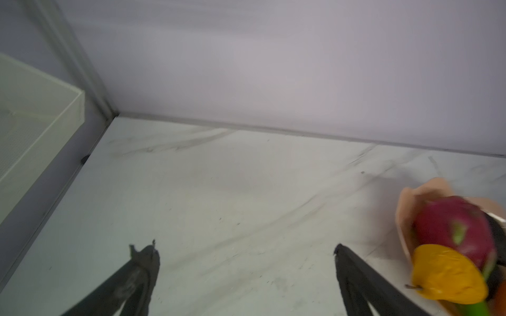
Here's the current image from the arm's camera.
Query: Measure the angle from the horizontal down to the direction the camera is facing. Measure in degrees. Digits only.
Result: 53
